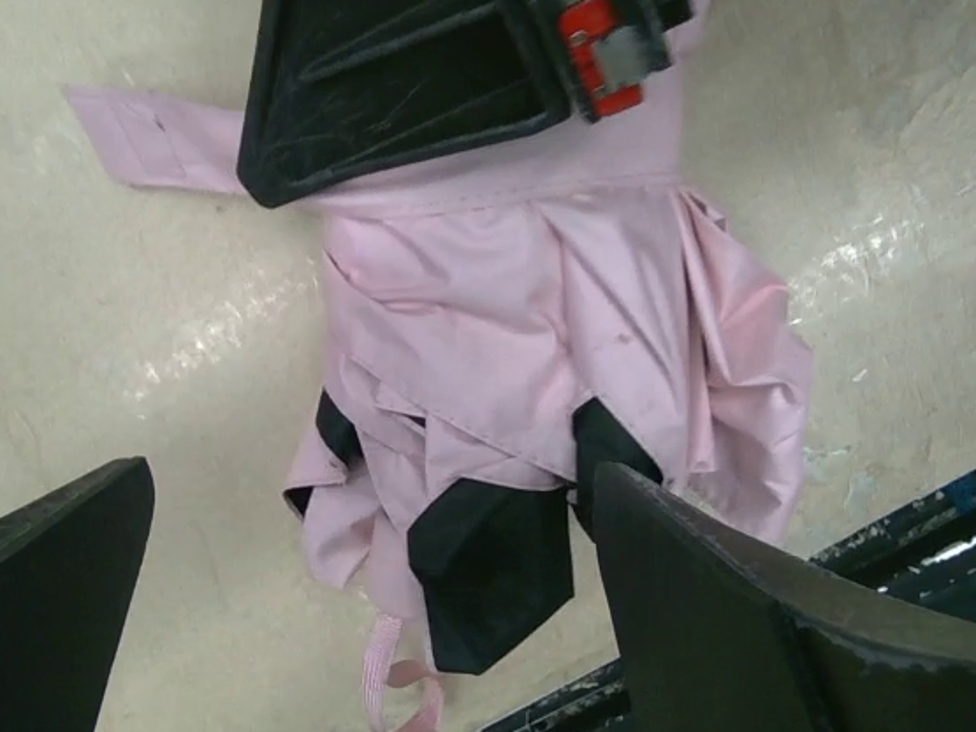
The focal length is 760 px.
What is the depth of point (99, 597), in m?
0.122
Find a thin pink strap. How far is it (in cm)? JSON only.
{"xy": [384, 673], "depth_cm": 24.3}
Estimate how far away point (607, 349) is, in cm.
16.6
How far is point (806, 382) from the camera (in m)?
0.172
